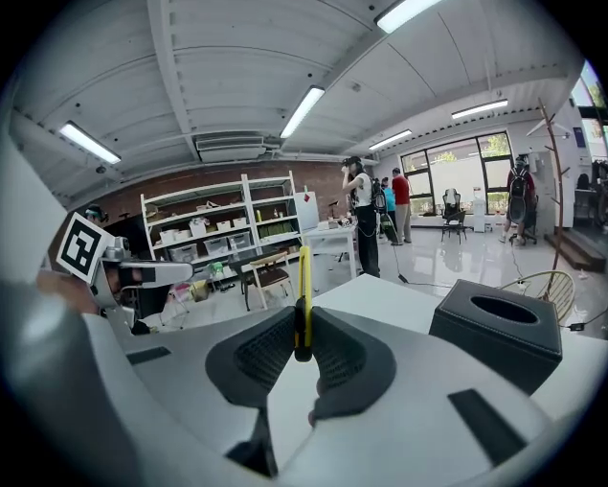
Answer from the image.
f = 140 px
Prompt: Could you tell me how far apart the point at (261, 276) and the table seen at (381, 289) really are? Tell me briefly.
Response: Straight line: 1.45 m.

